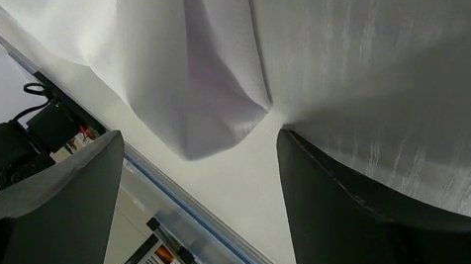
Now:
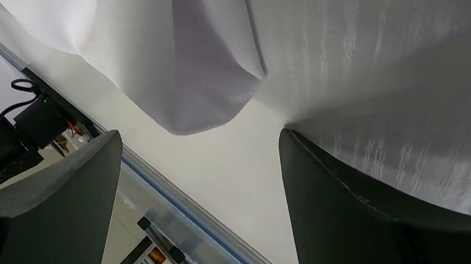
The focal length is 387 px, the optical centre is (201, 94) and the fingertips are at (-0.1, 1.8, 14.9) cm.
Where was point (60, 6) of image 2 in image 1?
[74, 24]
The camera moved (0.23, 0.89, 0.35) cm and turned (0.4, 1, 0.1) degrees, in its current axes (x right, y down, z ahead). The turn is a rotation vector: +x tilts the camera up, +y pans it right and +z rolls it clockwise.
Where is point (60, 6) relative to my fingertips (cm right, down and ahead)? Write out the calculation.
In image 1: (74, 24)
Lens distortion: small
Corrected for the turn = (74, 24) rotated by (-0.4, -1, -0.1) degrees = (67, 27)
Disparity in y = 27 - 6 = 21 px
Pixels from centre = 27 - 94 = -67 px
Depth = (focal length × move down - pixels from centre × move ahead) / disparity = (387 × 0.89 - (-67) × 0.35) / 21 = (344.43 - (-23.45)) / 21 = 367.88 / 21 = 17.5 cm
Right of the camera = (x - centre x) × depth / focal length = (60 - 201) × 17.5 / 387 = -6.4 cm
Down from the camera = (y - centre y) × depth / focal length = (6 - 94) × 17.5 / 387 = -4.0 cm
Offset = (right, down, depth) - fingertips = (-6.4, -4.0, 17.5) - (-0.1, 1.8, 14.9) = (-6.3, -5.8, 2.6) cm
Is that point where the fingertips would close? no
